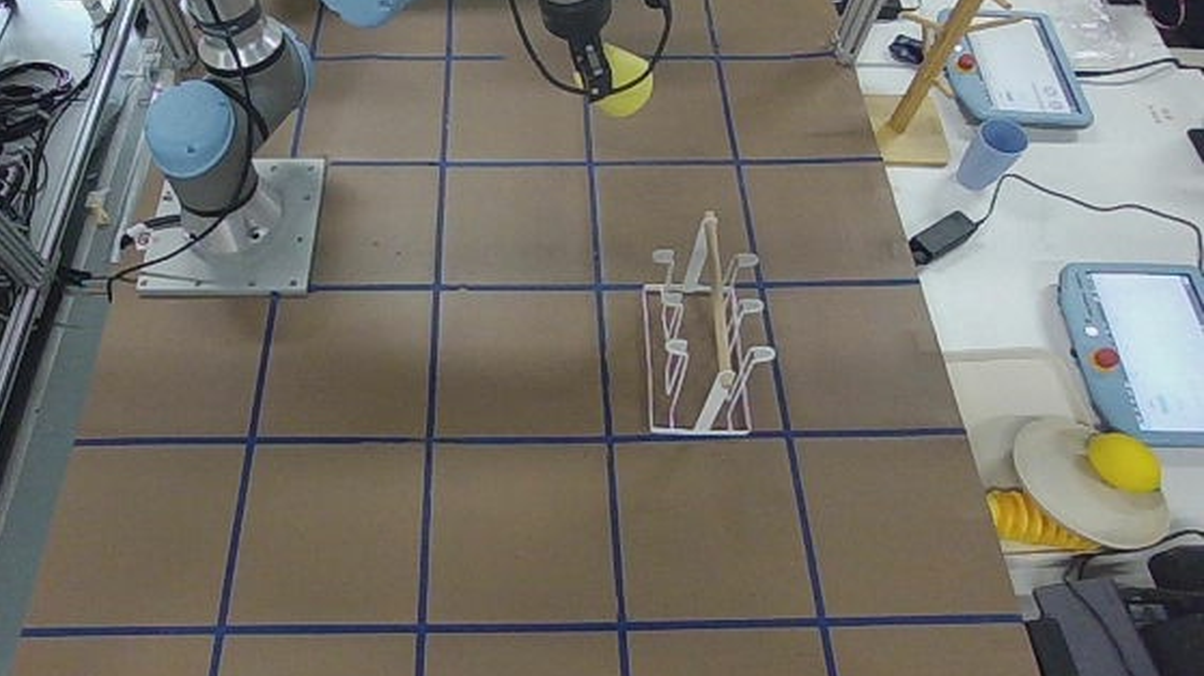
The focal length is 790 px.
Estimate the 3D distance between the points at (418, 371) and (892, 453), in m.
0.644
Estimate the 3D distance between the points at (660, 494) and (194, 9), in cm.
85.2
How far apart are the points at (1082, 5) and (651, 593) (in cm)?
151.0
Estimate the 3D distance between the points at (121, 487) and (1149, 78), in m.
1.890
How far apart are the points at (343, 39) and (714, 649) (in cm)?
116.9
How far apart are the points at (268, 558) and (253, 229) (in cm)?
47.6
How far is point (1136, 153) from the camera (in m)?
1.400
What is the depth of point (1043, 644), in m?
0.929
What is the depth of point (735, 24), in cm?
145.9
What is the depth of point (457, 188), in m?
1.274
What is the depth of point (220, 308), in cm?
116.5
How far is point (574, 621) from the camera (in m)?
0.950
